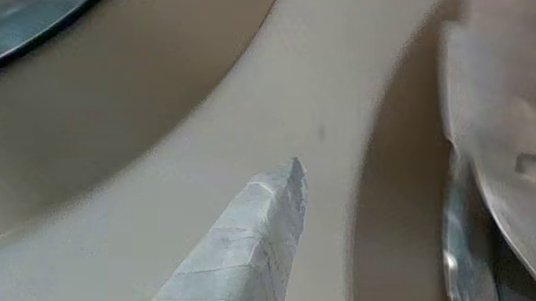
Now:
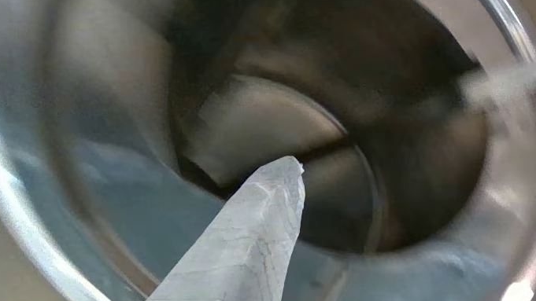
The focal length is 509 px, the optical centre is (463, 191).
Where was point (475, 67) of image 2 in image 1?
out of view
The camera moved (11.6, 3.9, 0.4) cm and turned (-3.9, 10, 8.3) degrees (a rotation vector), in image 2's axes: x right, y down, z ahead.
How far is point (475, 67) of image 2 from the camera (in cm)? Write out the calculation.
Match in image 1: out of view, so can't triangulate
Depth ≈ 27.0 cm
